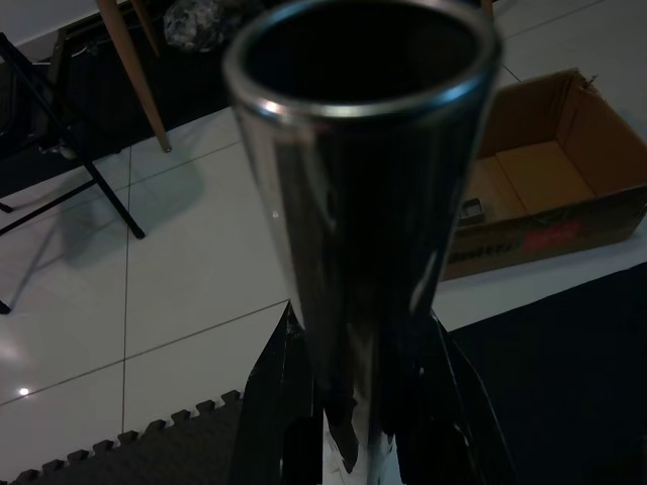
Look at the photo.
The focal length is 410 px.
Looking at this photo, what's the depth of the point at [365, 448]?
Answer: around 8 centimetres
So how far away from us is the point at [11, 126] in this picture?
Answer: around 87 centimetres
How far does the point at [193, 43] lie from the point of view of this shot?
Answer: around 154 centimetres
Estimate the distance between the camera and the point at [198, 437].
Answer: around 80 centimetres
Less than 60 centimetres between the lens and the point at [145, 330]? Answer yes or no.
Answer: no
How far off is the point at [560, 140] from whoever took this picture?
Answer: around 94 centimetres
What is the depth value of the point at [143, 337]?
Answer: around 95 centimetres
